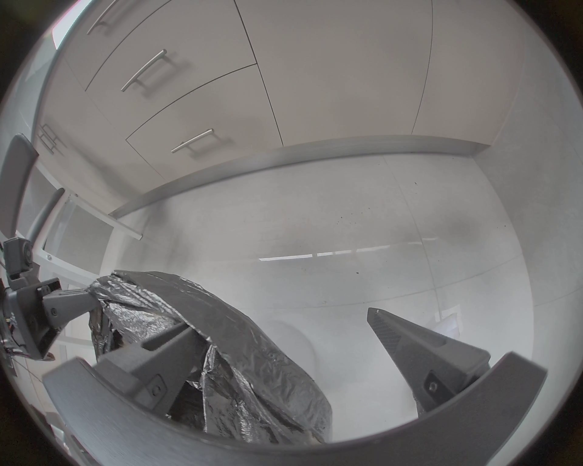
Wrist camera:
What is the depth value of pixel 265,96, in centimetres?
That's 28.1 centimetres.

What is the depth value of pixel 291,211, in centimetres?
That's 44.2 centimetres.

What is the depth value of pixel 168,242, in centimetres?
That's 50.6 centimetres.

